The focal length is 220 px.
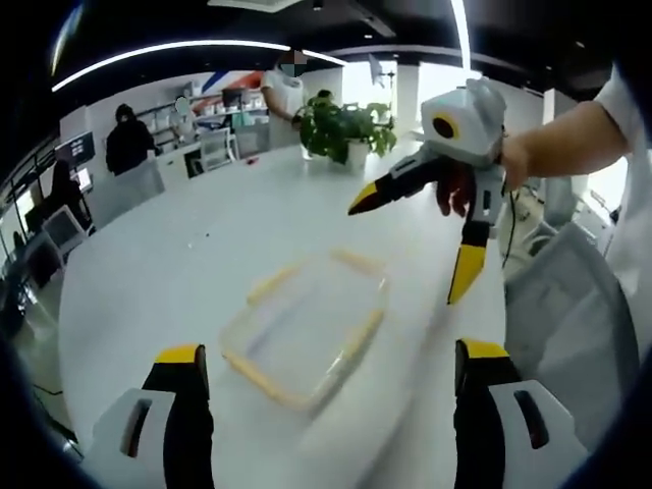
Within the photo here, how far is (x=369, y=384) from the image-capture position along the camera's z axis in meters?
0.193

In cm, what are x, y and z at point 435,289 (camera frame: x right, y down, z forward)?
(16.0, 6.9, 30.1)

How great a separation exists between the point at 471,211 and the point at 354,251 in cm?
24.4

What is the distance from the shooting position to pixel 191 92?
122.91 inches

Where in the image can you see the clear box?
(306, 328)

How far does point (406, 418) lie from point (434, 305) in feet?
0.546

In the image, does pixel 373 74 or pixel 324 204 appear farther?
pixel 373 74

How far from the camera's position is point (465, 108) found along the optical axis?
0.121 meters

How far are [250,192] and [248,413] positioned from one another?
1.966ft

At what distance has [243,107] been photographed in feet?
10.624

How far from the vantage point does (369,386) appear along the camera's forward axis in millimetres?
191

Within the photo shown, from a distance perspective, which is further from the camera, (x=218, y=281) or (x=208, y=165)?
(x=208, y=165)

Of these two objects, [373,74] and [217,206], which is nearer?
[217,206]

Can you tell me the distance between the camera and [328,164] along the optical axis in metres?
0.862

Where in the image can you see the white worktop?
(163, 265)

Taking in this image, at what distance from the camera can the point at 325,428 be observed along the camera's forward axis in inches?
6.02

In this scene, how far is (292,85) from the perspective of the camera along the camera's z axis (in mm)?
1208

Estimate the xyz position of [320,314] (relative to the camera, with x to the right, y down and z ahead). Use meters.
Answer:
(-0.015, 0.090, 0.272)

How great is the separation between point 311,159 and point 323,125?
0.288m
